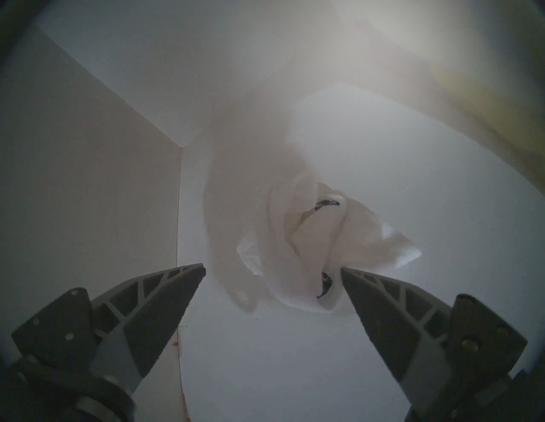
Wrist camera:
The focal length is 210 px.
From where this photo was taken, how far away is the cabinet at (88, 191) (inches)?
8.4
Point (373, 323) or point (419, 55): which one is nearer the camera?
point (373, 323)
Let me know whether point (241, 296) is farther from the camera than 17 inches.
No
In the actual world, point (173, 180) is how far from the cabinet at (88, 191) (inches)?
6.4
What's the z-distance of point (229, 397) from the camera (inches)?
5.8
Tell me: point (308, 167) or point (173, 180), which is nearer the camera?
point (308, 167)
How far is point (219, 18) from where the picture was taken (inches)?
11.5
